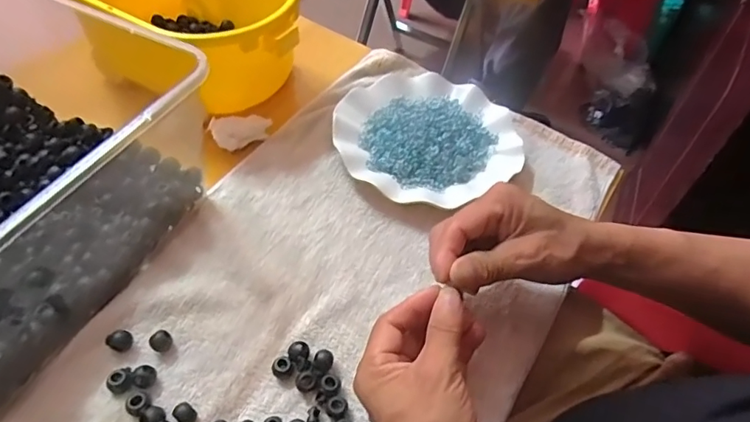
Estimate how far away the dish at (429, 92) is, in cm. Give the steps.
Edges: (332, 140), (523, 140)
Physical span: about 19.3 cm
Span in pixels = 523 - 332 = 191 px
Focal length: about 520 px
Depth = focal length * physical span / span in pixels = 520 * 19.3 / 191 = 52.5 cm
